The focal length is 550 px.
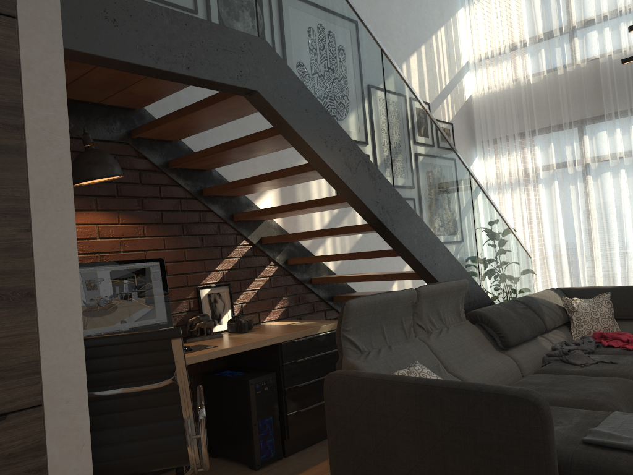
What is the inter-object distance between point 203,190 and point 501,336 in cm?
218

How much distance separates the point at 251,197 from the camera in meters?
4.07

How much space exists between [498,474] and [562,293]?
2.96 meters

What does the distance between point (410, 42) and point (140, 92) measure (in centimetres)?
376

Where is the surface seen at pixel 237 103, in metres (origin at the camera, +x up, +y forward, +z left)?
(0.69, 2.85, 0.41)

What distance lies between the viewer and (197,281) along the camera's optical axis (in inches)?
144

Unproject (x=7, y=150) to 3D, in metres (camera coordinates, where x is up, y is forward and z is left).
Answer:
(0.25, 1.59, 0.90)

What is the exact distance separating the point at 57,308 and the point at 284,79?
1.57m

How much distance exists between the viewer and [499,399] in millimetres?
2054

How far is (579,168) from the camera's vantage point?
6.00 m

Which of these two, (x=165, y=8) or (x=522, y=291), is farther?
(x=522, y=291)

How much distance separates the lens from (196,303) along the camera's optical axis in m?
3.64

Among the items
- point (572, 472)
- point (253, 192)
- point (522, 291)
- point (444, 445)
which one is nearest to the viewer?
point (572, 472)

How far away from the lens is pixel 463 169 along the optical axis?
412 centimetres

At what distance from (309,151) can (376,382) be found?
1199 mm

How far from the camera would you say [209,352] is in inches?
116

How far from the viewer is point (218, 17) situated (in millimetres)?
2482

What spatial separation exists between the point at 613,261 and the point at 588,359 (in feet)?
9.60

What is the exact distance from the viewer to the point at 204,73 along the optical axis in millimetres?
2341

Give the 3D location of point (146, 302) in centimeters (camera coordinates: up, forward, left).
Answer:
(-37, 318, 99)

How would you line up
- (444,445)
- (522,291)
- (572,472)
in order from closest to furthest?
(572,472) → (444,445) → (522,291)

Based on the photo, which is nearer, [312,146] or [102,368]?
[102,368]

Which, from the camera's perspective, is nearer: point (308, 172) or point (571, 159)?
point (308, 172)
